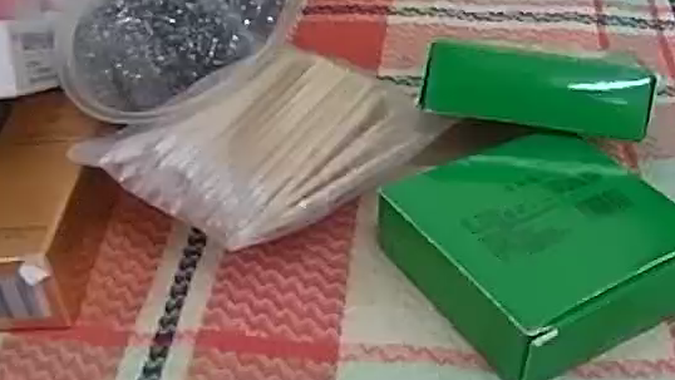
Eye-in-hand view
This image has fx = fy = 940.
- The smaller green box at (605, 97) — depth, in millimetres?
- 227 mm
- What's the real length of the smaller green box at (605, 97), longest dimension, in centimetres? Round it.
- 6 cm
